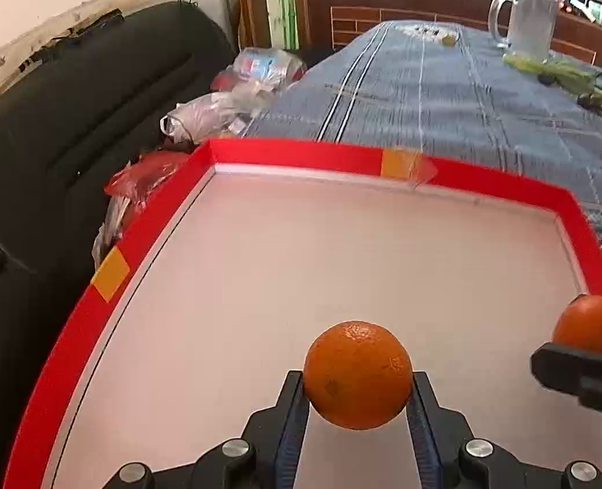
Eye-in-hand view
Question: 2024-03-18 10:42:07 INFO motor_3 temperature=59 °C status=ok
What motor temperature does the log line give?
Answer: 59 °C

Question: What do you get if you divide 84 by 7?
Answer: 84 divided by 7 is 12.

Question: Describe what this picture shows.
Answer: A gripper holds an orange fruit over a pale surface with a red border, with a blue cloth, a clear mug and some plastic bags in the background.

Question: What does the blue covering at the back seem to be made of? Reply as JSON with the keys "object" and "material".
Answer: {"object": "blue covering", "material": "fabric"}

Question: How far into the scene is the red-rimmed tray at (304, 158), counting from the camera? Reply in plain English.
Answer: Roughly 23.7 cm.

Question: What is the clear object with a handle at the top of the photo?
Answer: It looks like a clear mug.

